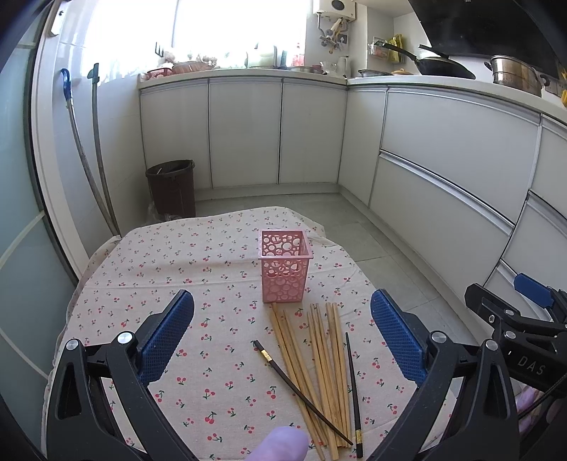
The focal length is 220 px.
- Size comparison in the real world: which is bigger, the dark bin at (170, 179) or the pink perforated basket at (284, 277)?
= dark bin
- Imagine someone sliding the dark bin at (170, 179) over to the black chopstick at (270, 360). Right or left, in the image?
= right
- If the robot picked up the dark bin at (170, 179), which way would it have to carry it in the image to reach the pink perforated basket at (284, 277), down or up?
= down
- Which way along the image's horizontal axis does the dark bin at (170, 179) need to go to meet the pink perforated basket at (284, 277)? Reply with left or right.
= right
- With respect to the dark bin at (170, 179), where is the pink perforated basket at (284, 277) in depth from the camera: closer or farther?
= closer
- To end up at the dark bin at (170, 179), does the black chopstick at (270, 360) have to move farther from the camera or closer to it?
= farther
